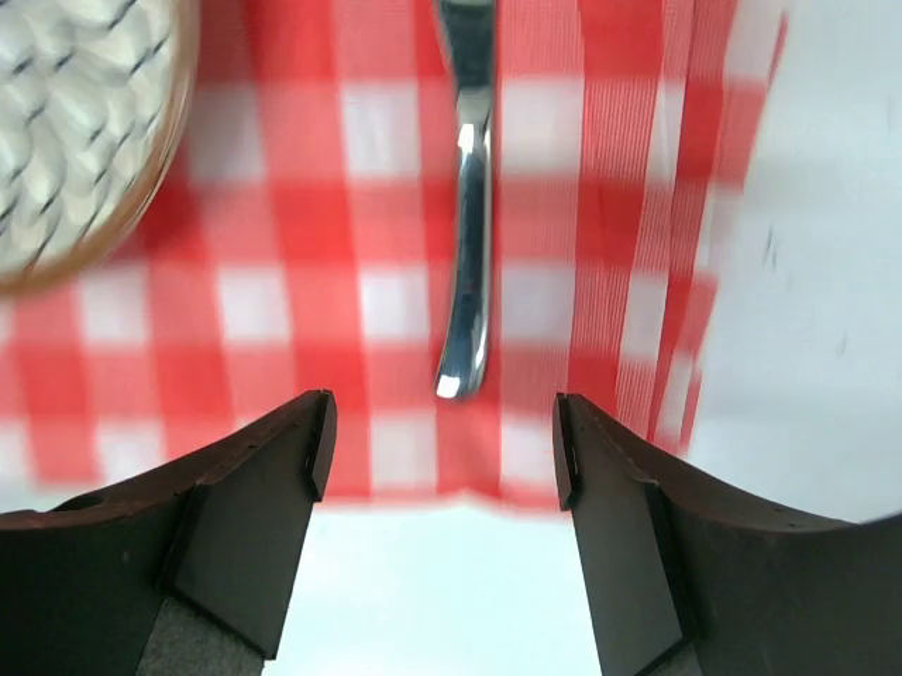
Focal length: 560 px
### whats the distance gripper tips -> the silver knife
Something like 6.5cm.

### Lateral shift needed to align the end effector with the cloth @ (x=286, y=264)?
Roughly 6.2cm to the left.

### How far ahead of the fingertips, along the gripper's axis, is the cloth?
The cloth is 7.3cm ahead.

